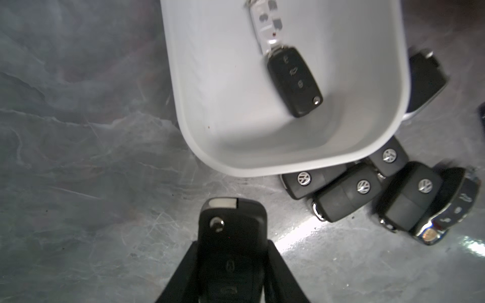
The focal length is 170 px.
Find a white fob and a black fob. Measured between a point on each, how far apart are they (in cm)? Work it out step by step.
White fob: at (264, 21), depth ≈ 18.0 cm
Black fob: at (294, 81), depth ≈ 16.2 cm
Gap in the image plane ≈ 7.2 cm
Depth gap = 18.0 - 16.2 = 1.8 cm
Total distance = √(gap in the image plane² + depth gap²) = √(7.2² + 1.8²) = 7.4 cm
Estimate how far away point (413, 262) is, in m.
0.174
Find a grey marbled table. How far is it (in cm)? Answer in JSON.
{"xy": [79, 157], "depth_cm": 19.0}
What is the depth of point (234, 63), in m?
0.181
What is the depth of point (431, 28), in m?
0.177
